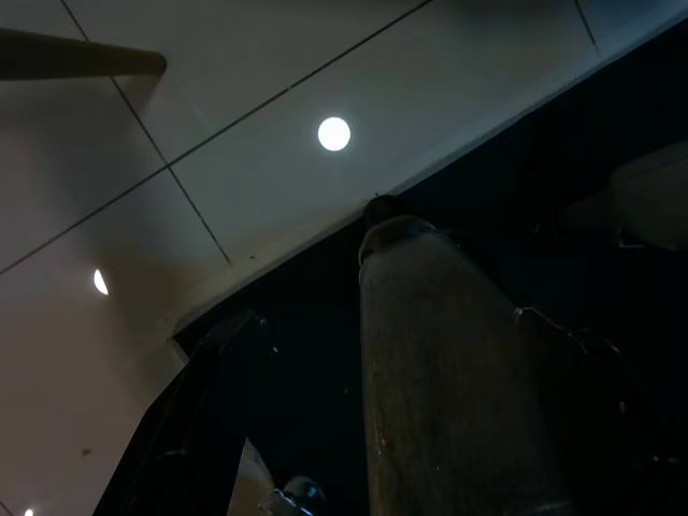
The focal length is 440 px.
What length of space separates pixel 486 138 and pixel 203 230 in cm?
44.1

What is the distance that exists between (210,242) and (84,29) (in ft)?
1.122

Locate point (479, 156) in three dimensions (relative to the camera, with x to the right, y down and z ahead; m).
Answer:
(0.188, -0.144, 0.631)

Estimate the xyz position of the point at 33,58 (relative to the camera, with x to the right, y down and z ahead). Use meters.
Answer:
(-0.296, -0.186, 0.411)

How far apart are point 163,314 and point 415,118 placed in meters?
0.486

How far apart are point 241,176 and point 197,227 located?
0.104 m

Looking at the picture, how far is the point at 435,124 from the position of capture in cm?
62.7

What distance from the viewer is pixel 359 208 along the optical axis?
0.662 metres

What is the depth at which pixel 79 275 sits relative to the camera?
68.4 centimetres

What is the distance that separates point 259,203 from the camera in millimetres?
657

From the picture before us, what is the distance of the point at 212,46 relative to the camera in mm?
616

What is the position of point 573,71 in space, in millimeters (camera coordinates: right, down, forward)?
(314, -259, 611)

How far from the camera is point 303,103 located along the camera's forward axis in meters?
0.629

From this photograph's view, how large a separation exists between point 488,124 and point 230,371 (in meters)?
0.618

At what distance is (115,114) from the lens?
0.638 meters

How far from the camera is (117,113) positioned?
2.090 ft

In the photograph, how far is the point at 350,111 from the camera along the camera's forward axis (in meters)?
0.629

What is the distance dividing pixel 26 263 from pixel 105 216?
0.503ft
